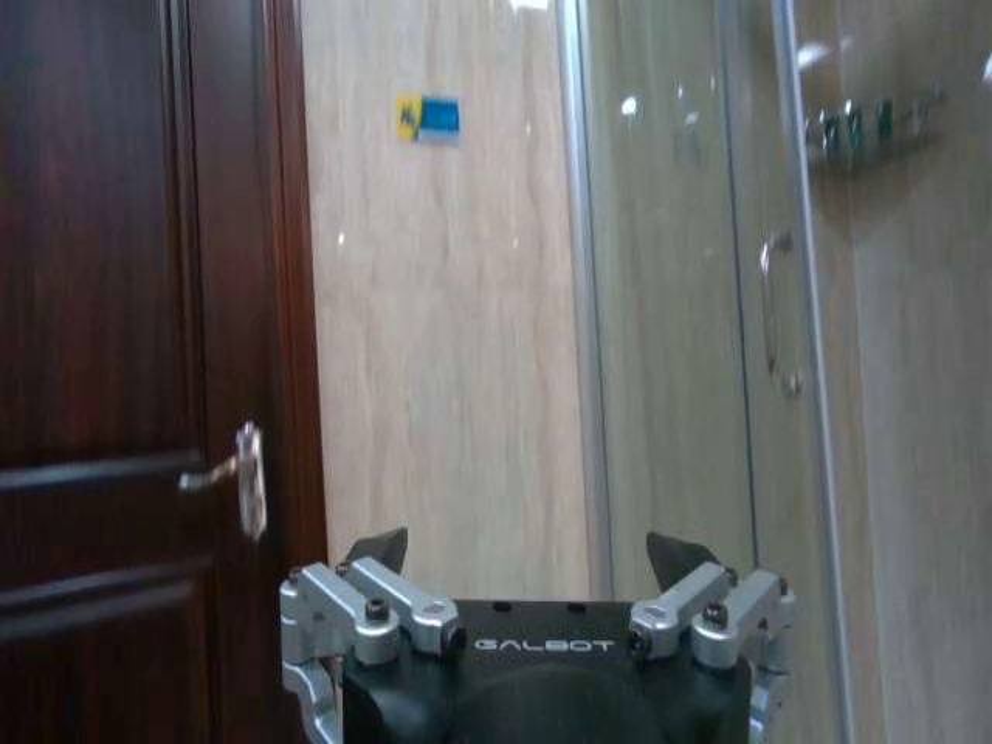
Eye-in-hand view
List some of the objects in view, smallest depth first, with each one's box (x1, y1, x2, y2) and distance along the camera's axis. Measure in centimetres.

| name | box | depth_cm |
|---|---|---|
| glass shower door | [577, 0, 843, 742] | 75.0 |
| dark brown wooden door | [0, 0, 291, 742] | 83.9 |
| yellow and blue sticker | [397, 96, 460, 143] | 92.4 |

